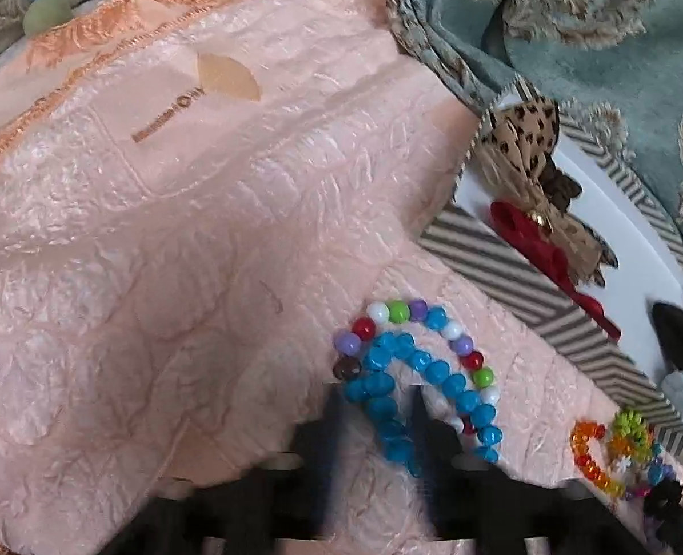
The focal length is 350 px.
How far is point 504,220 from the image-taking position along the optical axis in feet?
0.58

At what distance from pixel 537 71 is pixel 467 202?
263 mm

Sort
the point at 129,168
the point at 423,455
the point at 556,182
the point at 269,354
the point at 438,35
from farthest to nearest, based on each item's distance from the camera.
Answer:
the point at 438,35, the point at 556,182, the point at 129,168, the point at 269,354, the point at 423,455

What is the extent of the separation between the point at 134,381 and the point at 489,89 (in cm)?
36.5

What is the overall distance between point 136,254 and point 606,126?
44.7cm

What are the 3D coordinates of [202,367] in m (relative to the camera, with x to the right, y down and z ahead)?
(-0.047, 0.029, 0.109)

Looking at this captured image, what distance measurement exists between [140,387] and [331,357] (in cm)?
7.1

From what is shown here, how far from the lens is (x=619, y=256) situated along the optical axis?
0.24 m

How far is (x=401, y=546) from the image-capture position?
0.10 meters

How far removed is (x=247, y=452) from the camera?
106mm

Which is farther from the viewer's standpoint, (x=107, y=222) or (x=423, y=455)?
(x=107, y=222)

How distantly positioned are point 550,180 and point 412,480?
0.724 feet

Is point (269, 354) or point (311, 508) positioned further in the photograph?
point (269, 354)

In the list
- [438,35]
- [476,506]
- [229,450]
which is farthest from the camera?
[438,35]

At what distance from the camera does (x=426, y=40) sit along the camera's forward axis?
0.934ft

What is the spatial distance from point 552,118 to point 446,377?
174 mm

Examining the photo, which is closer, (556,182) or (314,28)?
(556,182)

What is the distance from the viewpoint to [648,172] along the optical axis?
0.29 meters

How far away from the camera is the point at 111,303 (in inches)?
3.78

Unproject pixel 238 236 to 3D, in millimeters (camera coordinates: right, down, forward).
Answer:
(-37, -15, 122)

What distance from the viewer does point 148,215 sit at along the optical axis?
0.12 m

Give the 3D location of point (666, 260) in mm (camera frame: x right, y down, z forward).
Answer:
(361, -31, 271)

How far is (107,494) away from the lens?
8.3 cm
